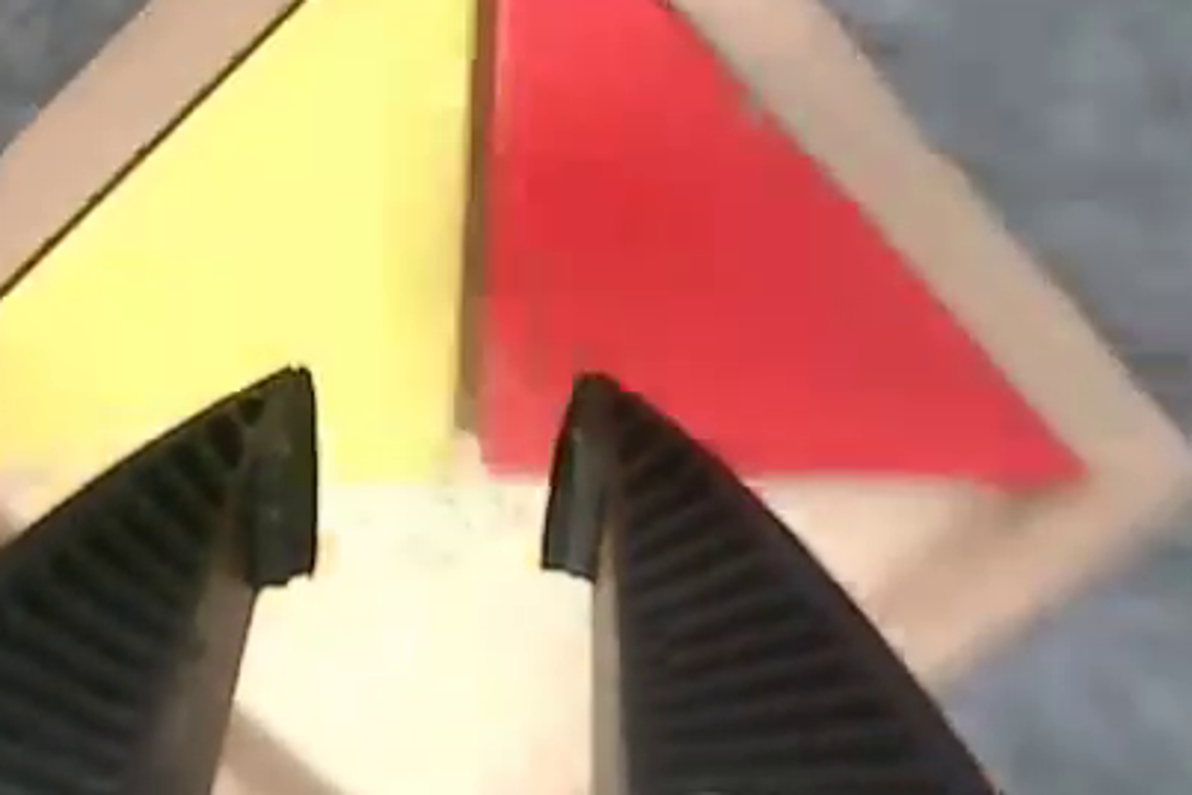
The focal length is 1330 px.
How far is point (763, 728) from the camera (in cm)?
8.5
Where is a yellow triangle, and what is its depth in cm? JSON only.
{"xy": [286, 232], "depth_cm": 14.2}
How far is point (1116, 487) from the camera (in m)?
0.150
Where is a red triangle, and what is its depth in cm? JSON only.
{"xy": [668, 247], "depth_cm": 14.0}
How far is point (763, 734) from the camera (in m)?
0.085
